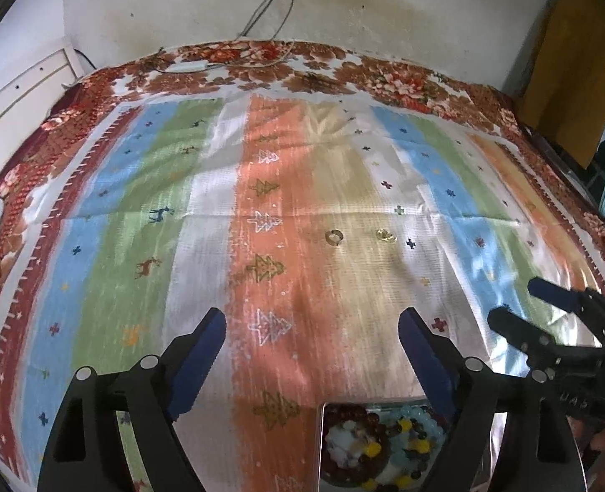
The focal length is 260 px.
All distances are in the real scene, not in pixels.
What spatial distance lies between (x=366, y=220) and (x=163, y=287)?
26.9 cm

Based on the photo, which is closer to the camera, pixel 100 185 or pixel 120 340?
pixel 120 340

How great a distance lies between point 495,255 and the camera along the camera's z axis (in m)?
0.340

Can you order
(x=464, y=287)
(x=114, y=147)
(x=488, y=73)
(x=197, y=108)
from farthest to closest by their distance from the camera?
(x=488, y=73) → (x=197, y=108) → (x=114, y=147) → (x=464, y=287)

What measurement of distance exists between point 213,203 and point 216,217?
2.7cm

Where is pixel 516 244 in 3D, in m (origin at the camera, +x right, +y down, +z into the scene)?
(0.413, -0.003, 0.369)

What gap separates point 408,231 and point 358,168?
145mm

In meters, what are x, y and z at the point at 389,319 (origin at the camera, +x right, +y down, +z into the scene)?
(0.094, 0.080, 0.259)

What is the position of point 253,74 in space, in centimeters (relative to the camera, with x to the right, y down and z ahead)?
(-15.3, -51.3, 63.8)

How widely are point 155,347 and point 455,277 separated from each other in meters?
0.369

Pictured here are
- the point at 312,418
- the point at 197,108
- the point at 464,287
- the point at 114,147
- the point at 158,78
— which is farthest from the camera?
the point at 158,78

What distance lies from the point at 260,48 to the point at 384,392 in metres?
1.011

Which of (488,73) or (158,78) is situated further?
(488,73)

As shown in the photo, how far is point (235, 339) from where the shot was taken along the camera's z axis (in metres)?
0.227

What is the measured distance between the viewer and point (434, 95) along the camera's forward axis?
0.738 meters

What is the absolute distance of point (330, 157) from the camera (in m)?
0.428

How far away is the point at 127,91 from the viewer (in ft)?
1.815

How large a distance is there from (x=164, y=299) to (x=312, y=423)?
19.1 centimetres

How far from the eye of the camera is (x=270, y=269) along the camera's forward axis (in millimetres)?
283

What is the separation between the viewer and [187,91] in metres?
0.562

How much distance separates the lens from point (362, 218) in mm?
342

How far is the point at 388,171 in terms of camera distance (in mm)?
416

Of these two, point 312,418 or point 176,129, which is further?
point 176,129
